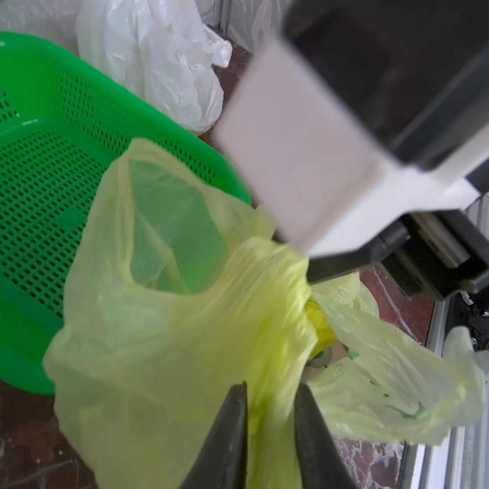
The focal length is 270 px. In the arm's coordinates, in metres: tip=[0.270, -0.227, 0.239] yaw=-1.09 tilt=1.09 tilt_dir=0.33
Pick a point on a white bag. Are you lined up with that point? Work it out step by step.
White bag: at (147, 41)
Spot straight below the gripper: (270, 398)
Error right in the picture ≈ -0.128 m
Error up in the picture ≈ 0.361 m
Picture right, in the arm's axes = (cos(yaw), sin(yaw)) = (cos(-1.09), sin(-1.09)) = (0.462, -0.887)
Picture up, in the arm's axes = (-sin(yaw), cos(yaw)) = (0.887, 0.462)
Move = error right · picture right + error up · picture up = -0.128 · (0.462, -0.887) + 0.361 · (0.887, 0.462) = (0.261, 0.280) m
Target = tip + move = (0.270, -0.227) + (0.261, 0.280) = (0.531, 0.053) m
Length of the move = √(0.261² + 0.280²) = 0.383 m
Lined up (within 0.02 m)? 0.383 ≥ 0.02, so no
